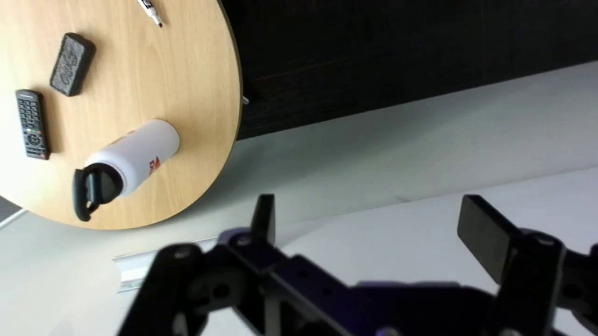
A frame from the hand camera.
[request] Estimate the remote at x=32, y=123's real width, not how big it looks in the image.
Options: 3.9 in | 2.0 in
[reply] 2.0 in
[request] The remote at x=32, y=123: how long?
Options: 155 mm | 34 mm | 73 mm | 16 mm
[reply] 155 mm
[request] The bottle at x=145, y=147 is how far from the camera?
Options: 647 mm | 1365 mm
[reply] 647 mm
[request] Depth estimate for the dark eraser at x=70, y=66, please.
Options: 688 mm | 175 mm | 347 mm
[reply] 688 mm
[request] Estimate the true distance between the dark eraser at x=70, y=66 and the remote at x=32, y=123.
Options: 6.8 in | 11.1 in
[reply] 6.8 in
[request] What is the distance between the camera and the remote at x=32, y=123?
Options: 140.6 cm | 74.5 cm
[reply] 74.5 cm
